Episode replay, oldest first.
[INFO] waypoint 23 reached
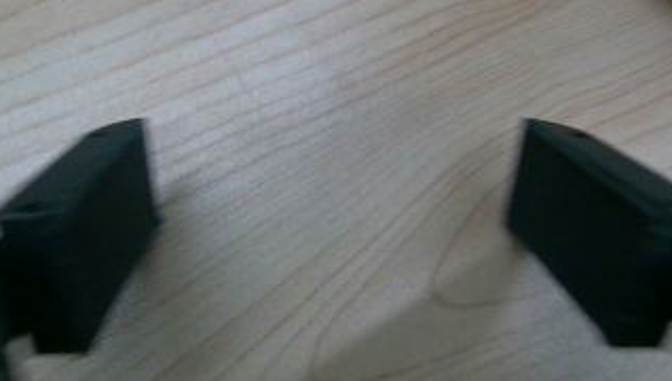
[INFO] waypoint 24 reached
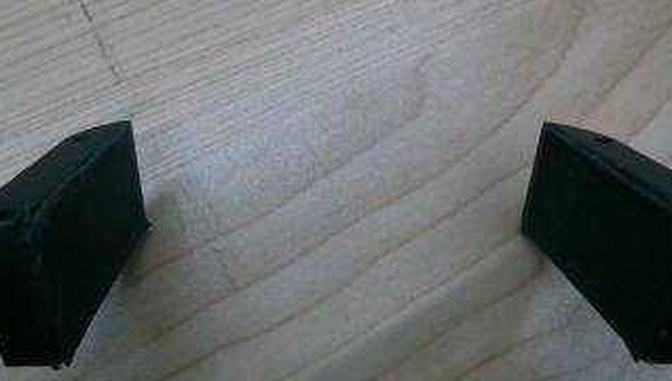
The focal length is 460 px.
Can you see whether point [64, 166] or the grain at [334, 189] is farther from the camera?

The grain at [334, 189]

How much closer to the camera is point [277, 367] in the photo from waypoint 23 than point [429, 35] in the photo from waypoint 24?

2.7 centimeters

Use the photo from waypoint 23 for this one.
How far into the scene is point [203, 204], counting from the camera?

10.3 centimeters

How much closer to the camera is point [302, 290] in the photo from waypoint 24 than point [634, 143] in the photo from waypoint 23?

2.1 centimeters

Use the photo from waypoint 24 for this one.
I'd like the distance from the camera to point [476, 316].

9.7 centimeters

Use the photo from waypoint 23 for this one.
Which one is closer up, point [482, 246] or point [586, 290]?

Point [586, 290]

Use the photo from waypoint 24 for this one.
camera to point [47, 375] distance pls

8.6 centimeters

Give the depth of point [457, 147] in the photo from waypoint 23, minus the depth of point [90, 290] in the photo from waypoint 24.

4.0 centimeters

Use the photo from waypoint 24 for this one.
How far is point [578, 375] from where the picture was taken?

9.5 centimeters

